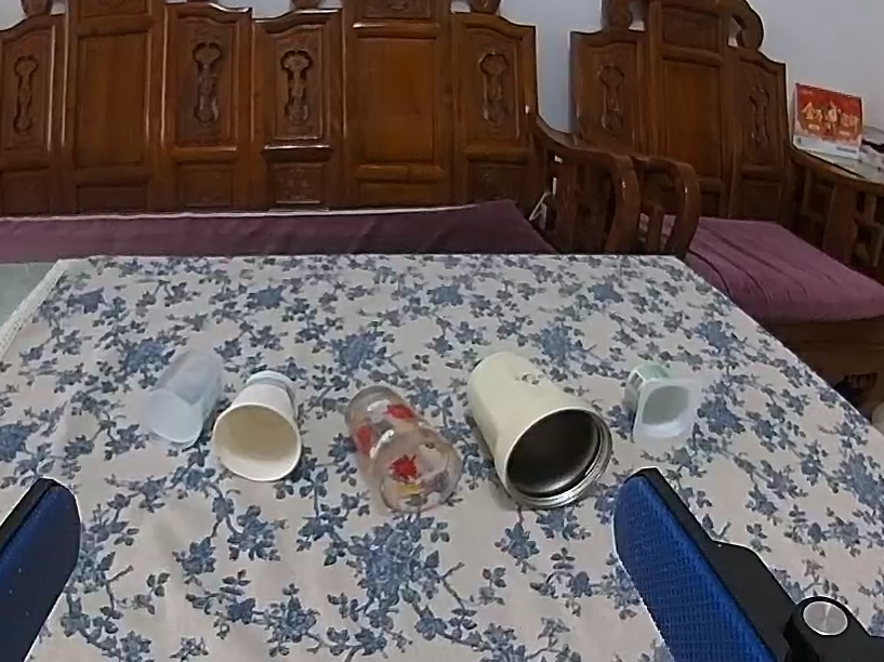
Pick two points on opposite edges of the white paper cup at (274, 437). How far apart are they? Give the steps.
Real size ≈ 6.9 cm
Endpoints: (231, 403), (298, 457)
Apparent size = √((298 - 231)² + (457 - 403)²) = 86 px
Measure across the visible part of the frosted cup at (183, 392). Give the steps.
Real size ≈ 9.0 cm
Endpoints: (159, 436), (208, 350)
Apparent size = √((208 - 159)² + (436 - 350)²) = 99 px
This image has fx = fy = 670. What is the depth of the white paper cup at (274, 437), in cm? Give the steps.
Distance = focal length · real size / apparent size = 670 · 6.9 / 86 = 53.8 cm
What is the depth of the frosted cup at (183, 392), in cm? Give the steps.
Distance = focal length · real size / apparent size = 670 · 9.0 / 99 = 60.9 cm
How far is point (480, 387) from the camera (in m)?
0.56
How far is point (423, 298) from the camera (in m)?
0.86
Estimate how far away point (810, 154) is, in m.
1.52
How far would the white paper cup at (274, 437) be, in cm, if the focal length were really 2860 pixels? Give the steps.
Distance = focal length · real size / apparent size = 2860 · 6.9 / 86 = 229.5 cm
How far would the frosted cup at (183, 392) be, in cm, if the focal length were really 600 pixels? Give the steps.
Distance = focal length · real size / apparent size = 600 · 9.0 / 99 = 54.5 cm
